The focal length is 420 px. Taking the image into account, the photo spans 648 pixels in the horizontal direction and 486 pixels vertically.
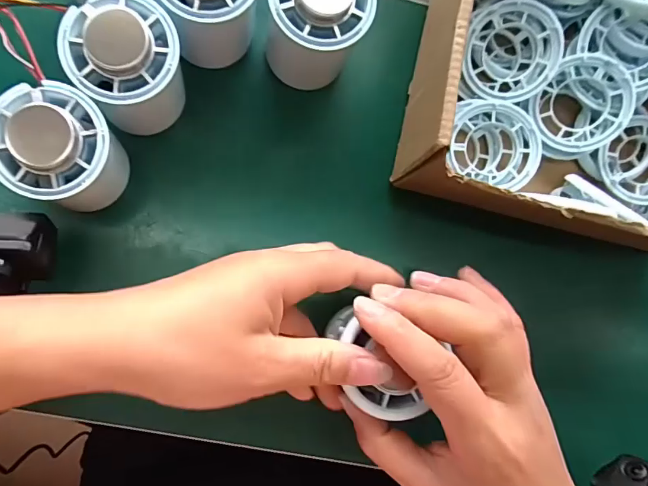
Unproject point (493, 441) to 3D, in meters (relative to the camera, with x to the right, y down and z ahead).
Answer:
(0.069, 0.083, 0.178)

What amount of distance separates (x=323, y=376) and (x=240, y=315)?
0.05m

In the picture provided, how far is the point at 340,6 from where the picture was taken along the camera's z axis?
0.22 meters

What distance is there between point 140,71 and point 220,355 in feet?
0.47

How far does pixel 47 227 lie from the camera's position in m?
0.20

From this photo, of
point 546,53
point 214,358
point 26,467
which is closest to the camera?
point 214,358

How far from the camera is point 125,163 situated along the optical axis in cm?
24.0

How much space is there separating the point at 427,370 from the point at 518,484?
0.06 meters

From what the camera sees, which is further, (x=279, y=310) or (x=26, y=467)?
(x=26, y=467)

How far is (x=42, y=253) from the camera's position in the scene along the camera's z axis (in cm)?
19.3

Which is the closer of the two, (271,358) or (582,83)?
(271,358)

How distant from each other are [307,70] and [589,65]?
173 mm

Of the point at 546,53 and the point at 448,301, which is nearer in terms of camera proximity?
the point at 448,301

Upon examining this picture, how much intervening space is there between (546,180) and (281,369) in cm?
22.7

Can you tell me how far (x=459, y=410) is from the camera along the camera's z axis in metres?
0.18

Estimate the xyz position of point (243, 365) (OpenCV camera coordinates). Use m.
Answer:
(-0.034, 0.051, 0.167)

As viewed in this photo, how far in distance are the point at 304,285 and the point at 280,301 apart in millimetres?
14

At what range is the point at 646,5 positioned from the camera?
0.28 metres

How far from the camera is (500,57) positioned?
290mm

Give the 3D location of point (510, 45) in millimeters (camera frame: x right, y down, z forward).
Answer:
(116, -124, 291)

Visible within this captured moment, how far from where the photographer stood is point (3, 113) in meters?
0.18

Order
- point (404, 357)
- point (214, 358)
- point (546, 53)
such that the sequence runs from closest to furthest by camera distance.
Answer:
point (214, 358), point (404, 357), point (546, 53)

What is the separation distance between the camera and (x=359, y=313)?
196 mm
